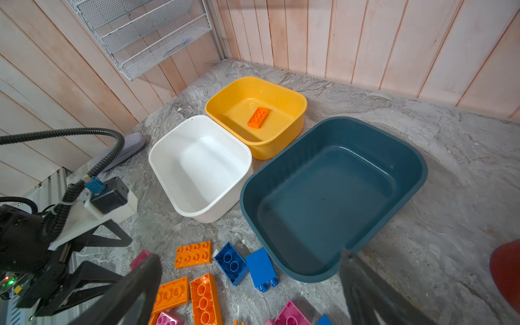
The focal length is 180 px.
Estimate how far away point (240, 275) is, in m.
0.259
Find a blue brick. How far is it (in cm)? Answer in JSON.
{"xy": [231, 263], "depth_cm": 27.3}
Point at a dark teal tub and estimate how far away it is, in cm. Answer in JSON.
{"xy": [320, 199], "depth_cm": 30.9}
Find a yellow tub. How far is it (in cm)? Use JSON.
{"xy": [250, 93], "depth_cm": 52.4}
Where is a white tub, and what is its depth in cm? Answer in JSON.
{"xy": [199, 159], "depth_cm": 45.2}
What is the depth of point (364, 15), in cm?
39.3
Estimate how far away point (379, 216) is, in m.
0.269
